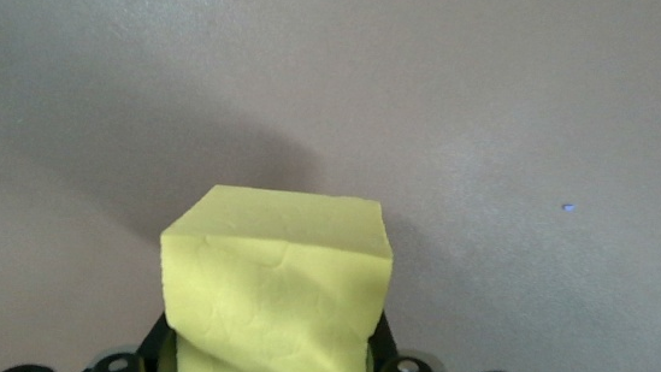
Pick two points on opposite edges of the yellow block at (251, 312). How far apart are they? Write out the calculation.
Physical size ≈ 5.9 cm
Edge pixels: (165, 304), (375, 324)
Apparent size = sqrt((375 - 165)^2 + (324 - 304)^2) = 211 px
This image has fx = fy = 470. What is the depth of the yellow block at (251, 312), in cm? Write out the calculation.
Distance = focal length * physical size / apparent size = 470 * 5.9 / 211 = 13.1 cm
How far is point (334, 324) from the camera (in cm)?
12.8
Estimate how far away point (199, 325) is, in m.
0.13
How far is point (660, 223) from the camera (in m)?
0.23
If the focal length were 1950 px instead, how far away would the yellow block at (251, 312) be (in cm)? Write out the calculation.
Distance = focal length * physical size / apparent size = 1950 * 5.9 / 211 = 54.5 cm
